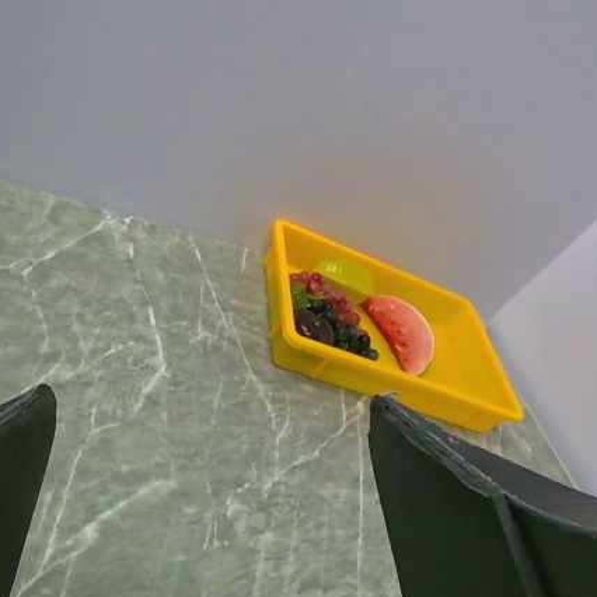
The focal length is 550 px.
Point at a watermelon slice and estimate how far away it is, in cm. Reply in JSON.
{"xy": [407, 330], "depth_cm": 80.7}
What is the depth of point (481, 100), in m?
0.713
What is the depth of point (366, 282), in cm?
82.3
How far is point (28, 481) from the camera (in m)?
0.133
